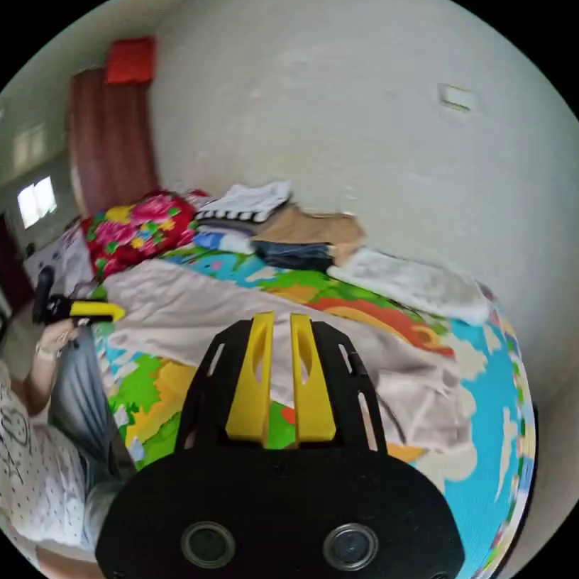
Operator: What's the depth to point <231, 227>? Use metres. Just the number.
Robot: 0.972
Operator: For point <174, 369> and point <367, 208>, whose distance to the camera is larger?
Robot: point <367, 208>
Operator: Which is nearest the camera out of point <304, 289> and point <252, 225>?
Robot: point <304, 289>
Operator: hey which is further back, point <324, 406> or point <282, 362>
Robot: point <282, 362>
Operator: Straight-line distance, point <174, 369> to point <231, 227>? Use metres. Just the number.
Robot: 0.758
